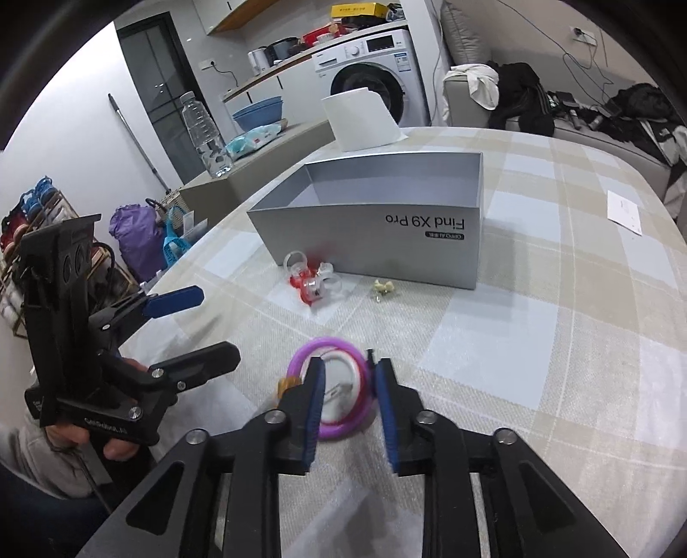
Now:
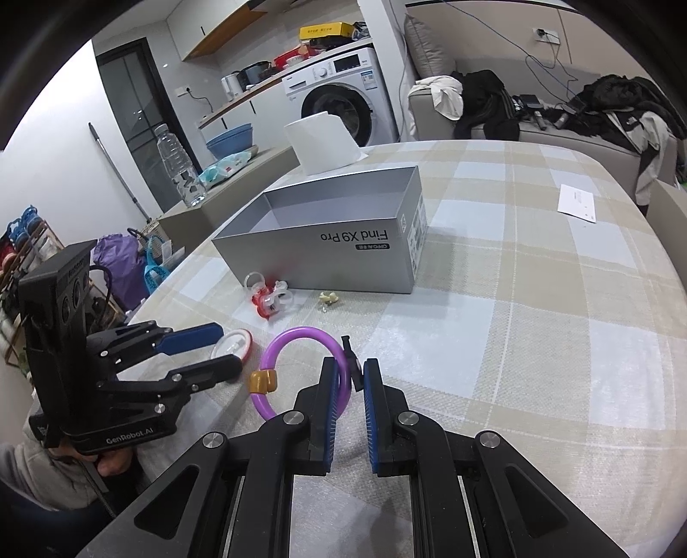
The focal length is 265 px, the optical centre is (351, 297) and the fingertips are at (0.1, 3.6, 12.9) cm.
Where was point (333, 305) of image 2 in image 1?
[388, 295]
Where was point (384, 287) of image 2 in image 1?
[445, 280]
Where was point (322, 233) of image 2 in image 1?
[387, 214]
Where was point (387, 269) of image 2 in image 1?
[454, 261]
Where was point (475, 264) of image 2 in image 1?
[537, 265]
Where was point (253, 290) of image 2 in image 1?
[293, 271]
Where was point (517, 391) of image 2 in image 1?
[579, 405]
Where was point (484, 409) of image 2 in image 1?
[549, 421]
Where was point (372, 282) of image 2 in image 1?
[434, 273]
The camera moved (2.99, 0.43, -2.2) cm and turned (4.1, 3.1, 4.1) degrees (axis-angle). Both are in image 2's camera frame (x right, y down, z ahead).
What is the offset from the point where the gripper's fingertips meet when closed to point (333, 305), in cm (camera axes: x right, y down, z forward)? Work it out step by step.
Match in image 1: (388, 295)
Lens distortion: small
Without the rotation = (388, 295) rotated by (-4.1, -3.1, -4.1) degrees = (374, 312)
Shift in x = 374 − 333 = 41 px
Pixels from centre = 374 − 351 = 23 px
Depth = (focal length × move right − pixels from centre × move ahead) ÷ shift = (265 × 2.99 − 23 × (-2.2)) ÷ 41 = (792.35 − (-50.6)) ÷ 41 = 842.95 ÷ 41 = 20.6 cm
Right of the camera = (x − centre x) × depth ÷ focal length = (333 − 351) × 20.6 ÷ 265 = -1.4 cm
Down from the camera = (y − centre y) × depth ÷ focal length = (305 − 297) × 20.6 ÷ 265 = 0.6 cm
Offset = (right, down, depth) − fingertips = (-1.4, 0.6, 20.6) − (0.1, 3.6, 12.9) = (-1.5, -3.0, 7.7) cm
Between the fingers? no
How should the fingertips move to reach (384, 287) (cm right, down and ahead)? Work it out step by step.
Match in image 1: (445, 280)
Lens distortion: too large to triangulate
Depth by eye ≈ 19.6 cm
Right of the camera = (x − centre x) × depth ÷ focal length = (384 − 351) × 19.6 ÷ 265 = 2.4 cm
Down from the camera = (y − centre y) × depth ÷ focal length = (287 − 297) × 19.6 ÷ 265 = -0.7 cm
Offset = (right, down, depth) − fingertips = (2.4, -0.7, 19.6) − (0.1, 3.6, 12.9) = (2.3, -4.3, 6.7) cm
Between the fingers? no
